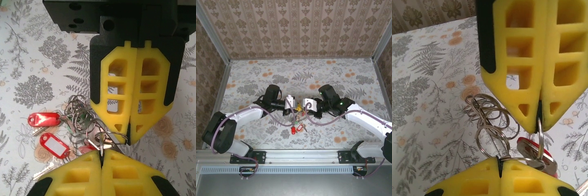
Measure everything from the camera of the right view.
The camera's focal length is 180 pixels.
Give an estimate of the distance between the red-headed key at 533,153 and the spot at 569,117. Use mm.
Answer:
184
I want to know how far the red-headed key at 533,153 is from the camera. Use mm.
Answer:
106
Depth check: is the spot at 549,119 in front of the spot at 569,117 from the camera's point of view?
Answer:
yes
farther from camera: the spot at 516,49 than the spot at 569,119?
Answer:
no
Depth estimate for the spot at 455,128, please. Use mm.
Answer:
300
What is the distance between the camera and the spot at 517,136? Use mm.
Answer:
263
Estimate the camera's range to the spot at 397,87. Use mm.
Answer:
412
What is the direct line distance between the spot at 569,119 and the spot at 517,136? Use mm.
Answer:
81
